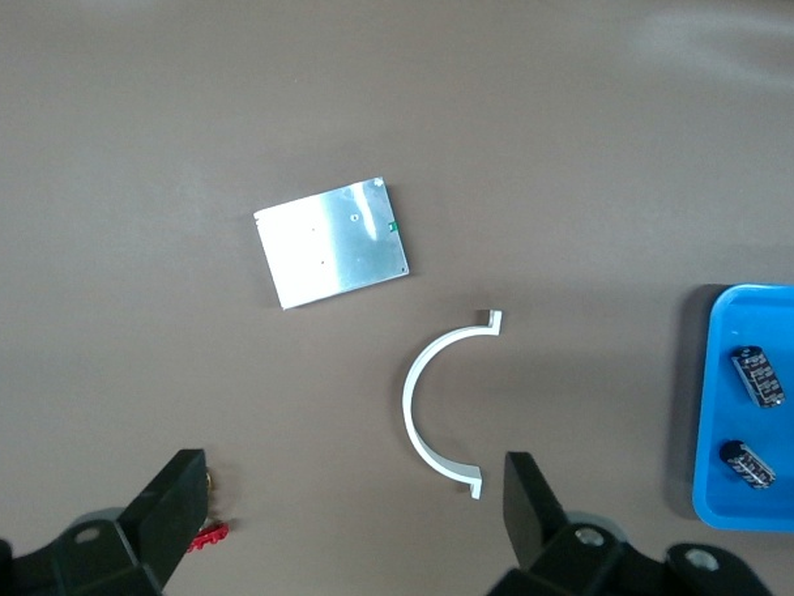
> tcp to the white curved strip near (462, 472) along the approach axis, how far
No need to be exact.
0.36 m.
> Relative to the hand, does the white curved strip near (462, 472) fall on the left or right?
Right.
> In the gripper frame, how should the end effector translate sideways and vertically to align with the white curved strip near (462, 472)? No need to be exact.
0.09 m to the right, 0.17 m down.
